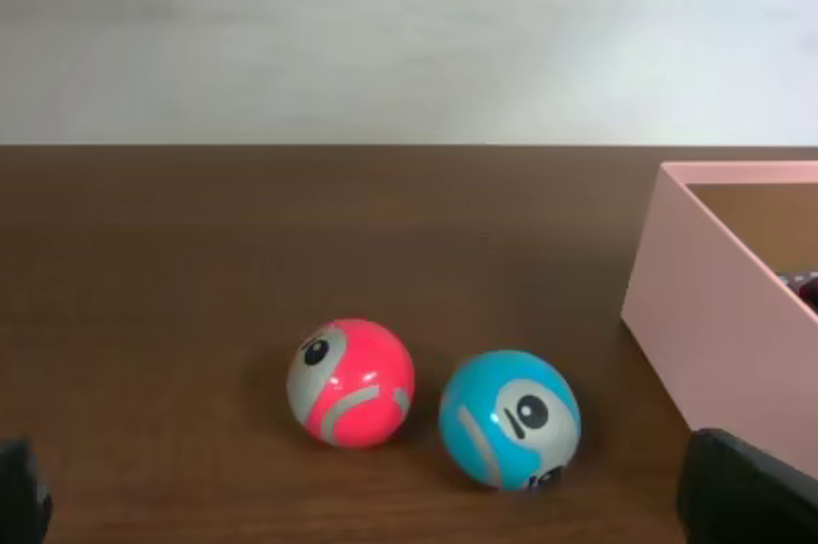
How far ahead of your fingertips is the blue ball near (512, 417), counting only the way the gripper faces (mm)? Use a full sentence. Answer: Along the gripper's pointing direction, the blue ball near (512, 417) lies ahead of the fingertips by 137 mm.
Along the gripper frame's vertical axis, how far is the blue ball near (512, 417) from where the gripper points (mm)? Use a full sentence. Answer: The TCP, moving up or down in the end effector's frame to center on the blue ball near (512, 417), needs to go 112 mm down.
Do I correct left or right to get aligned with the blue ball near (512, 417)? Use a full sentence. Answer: To reach the blue ball near (512, 417), the hand has to go right.
